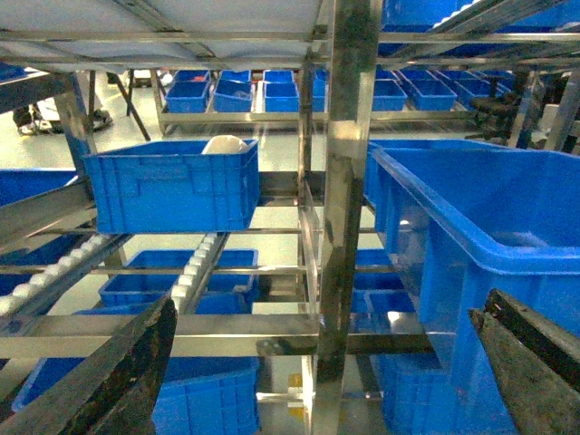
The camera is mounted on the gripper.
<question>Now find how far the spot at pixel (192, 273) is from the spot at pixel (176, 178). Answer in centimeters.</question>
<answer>About 21.0 centimeters.</answer>
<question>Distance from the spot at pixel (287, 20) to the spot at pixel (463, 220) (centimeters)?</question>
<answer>Best guess: 33.6 centimeters.</answer>
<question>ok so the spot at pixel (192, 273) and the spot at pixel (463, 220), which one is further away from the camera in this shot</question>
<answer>The spot at pixel (192, 273) is farther.</answer>
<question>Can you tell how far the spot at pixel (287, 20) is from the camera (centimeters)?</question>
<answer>46.5 centimeters or so.</answer>
